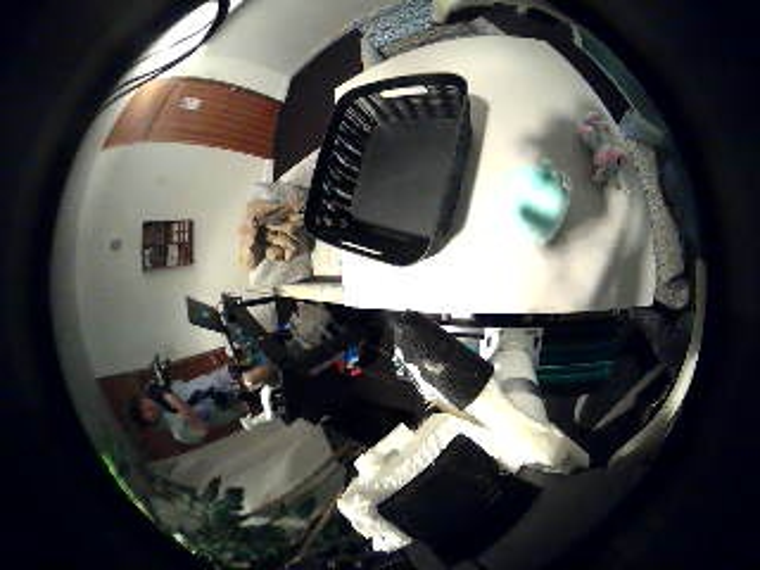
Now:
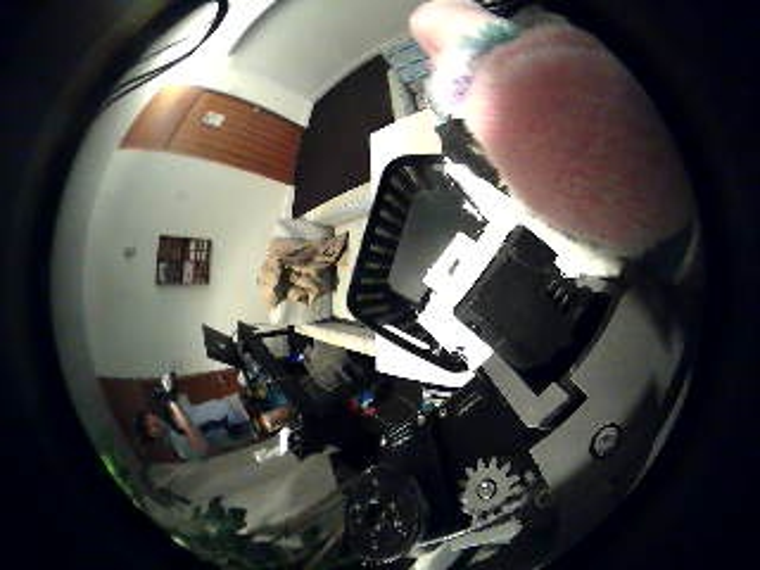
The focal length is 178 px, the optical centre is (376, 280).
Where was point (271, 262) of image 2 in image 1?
[248, 223]
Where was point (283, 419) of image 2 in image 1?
[265, 378]
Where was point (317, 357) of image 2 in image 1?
[301, 321]
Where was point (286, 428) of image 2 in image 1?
[266, 386]
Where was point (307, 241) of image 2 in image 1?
[283, 201]
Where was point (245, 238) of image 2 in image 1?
[227, 216]
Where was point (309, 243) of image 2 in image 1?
[285, 203]
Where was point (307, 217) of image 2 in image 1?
[282, 179]
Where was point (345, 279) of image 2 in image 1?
hidden
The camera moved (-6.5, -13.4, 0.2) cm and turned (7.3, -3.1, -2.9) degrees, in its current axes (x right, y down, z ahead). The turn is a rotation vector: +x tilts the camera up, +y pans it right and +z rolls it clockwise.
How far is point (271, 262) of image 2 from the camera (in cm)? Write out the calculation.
Same point in image 1: (248, 223)
Lens distortion: too large to triangulate
Estimated depth ~ 86.7 cm
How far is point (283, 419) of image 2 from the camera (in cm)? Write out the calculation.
Same point in image 1: (265, 378)
Lens distortion: too large to triangulate
Estimated depth ~ 58.6 cm
